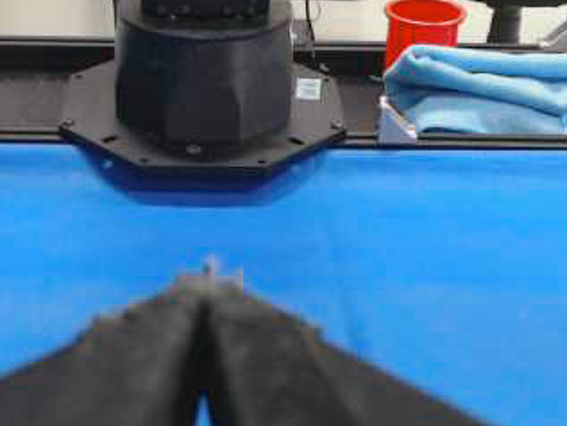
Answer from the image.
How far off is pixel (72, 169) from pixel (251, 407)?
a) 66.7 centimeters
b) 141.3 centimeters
a)

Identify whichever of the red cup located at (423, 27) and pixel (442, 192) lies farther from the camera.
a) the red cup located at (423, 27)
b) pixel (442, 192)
a)

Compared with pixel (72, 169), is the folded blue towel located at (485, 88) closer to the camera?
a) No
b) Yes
a)

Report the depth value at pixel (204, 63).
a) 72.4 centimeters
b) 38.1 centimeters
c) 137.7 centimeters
a)

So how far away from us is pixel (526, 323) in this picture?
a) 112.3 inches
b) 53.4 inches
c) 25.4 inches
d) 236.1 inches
c)

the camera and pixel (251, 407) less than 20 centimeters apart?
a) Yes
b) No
a)

